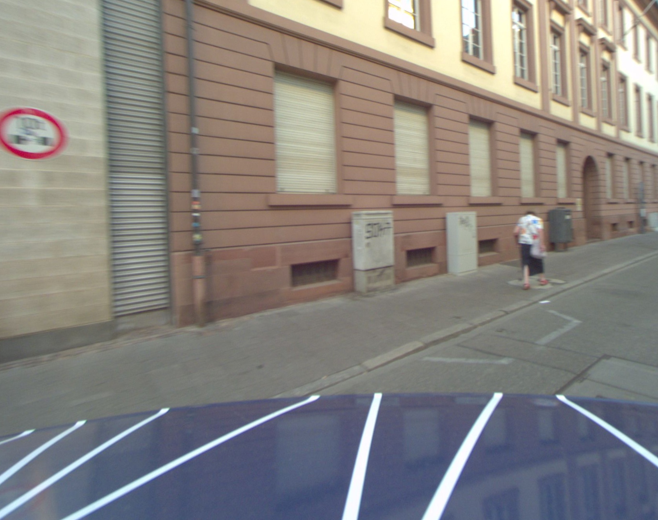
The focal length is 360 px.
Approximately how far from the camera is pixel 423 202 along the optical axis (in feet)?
26.7

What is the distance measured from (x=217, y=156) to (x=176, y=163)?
0.55 meters

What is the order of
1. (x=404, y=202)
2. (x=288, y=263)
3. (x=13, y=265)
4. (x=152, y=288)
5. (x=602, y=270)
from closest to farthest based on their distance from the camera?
1. (x=152, y=288)
2. (x=288, y=263)
3. (x=404, y=202)
4. (x=602, y=270)
5. (x=13, y=265)

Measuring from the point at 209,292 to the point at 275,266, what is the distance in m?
1.01

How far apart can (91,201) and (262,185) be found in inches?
83.1

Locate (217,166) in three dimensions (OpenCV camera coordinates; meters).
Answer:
(-1.59, -1.37, 5.33)

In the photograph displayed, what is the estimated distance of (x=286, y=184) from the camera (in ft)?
20.2

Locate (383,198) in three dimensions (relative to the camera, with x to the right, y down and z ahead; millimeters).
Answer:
(1122, -1245, 7083)

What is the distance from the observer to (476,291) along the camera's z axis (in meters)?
7.19

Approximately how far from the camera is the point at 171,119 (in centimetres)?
495

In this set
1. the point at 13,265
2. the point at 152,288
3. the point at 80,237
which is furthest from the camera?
the point at 13,265

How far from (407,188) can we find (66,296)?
6061 mm

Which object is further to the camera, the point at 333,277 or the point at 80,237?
the point at 333,277

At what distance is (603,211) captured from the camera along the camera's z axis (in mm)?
14050

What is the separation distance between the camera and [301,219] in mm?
6115

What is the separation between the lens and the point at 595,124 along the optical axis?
43.9ft

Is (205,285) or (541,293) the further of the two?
(541,293)

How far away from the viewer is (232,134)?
17.6ft

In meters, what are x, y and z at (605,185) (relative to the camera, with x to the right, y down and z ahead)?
(12.42, -3.28, 14.13)

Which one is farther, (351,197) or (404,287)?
(404,287)

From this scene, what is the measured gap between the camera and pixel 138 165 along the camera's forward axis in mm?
5053

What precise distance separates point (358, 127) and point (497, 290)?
4.40 metres

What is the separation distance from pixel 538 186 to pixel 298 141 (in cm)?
887
